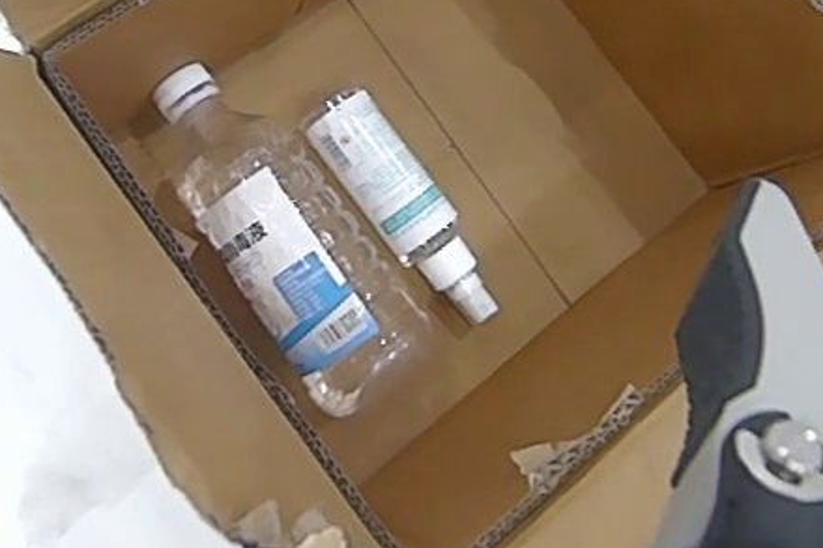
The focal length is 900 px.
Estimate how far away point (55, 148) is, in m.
0.27
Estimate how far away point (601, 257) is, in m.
0.50
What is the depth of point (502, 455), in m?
0.36
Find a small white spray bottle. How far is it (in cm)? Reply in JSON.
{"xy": [393, 202], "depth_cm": 45.8}
